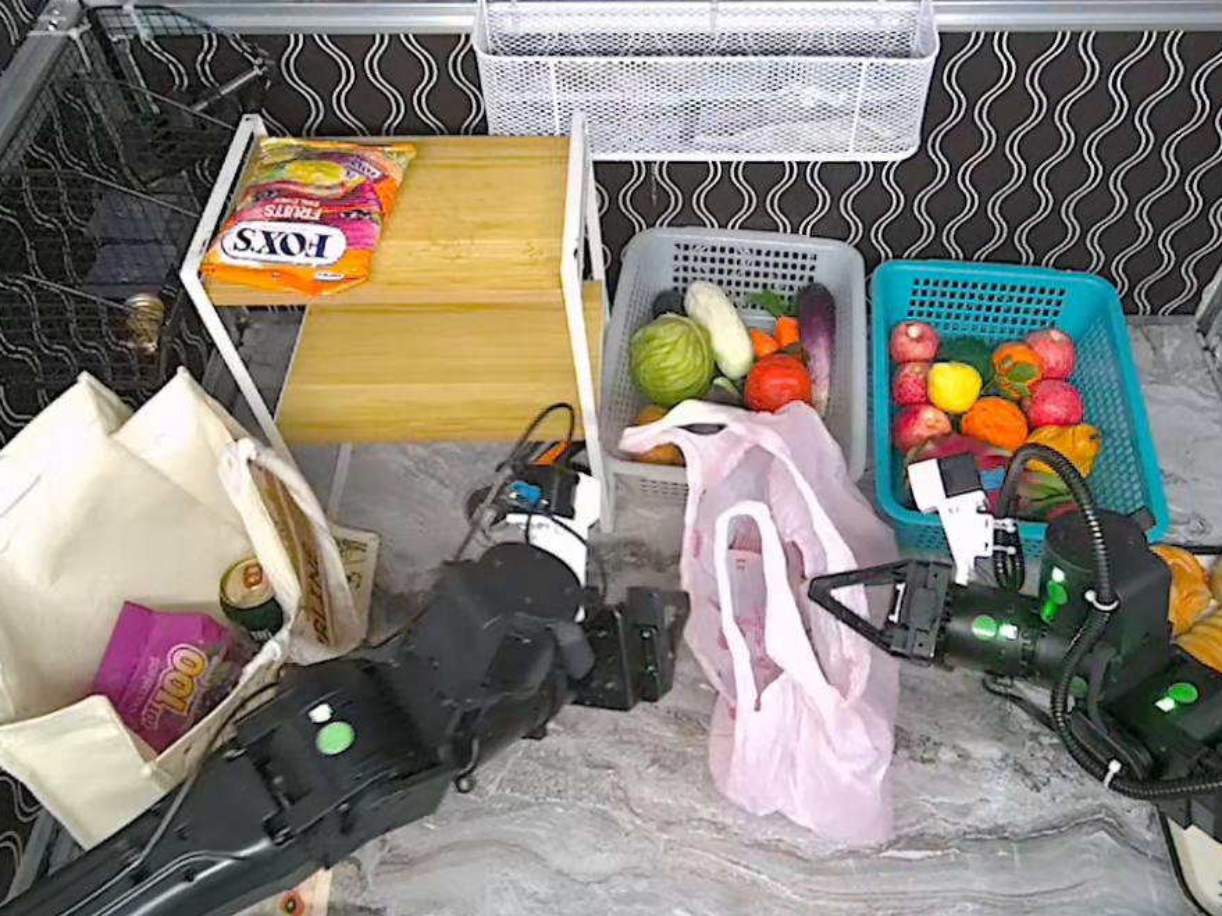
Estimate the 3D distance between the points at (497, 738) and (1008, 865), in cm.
51.4
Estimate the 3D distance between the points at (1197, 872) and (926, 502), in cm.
41.0
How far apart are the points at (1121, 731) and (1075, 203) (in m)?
0.724
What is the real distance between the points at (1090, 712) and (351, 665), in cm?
41.8
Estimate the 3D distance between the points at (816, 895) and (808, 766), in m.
0.199
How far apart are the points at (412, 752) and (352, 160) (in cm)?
51.8
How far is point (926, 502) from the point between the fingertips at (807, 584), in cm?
10.2
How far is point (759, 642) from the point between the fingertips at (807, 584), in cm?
12.2
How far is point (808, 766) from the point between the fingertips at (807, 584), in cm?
12.3
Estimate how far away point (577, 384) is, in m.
0.862
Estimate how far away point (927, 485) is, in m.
0.711
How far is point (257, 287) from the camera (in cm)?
77.9
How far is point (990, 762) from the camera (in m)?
0.900
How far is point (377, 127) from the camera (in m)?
1.079
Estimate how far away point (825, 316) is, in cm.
115.1
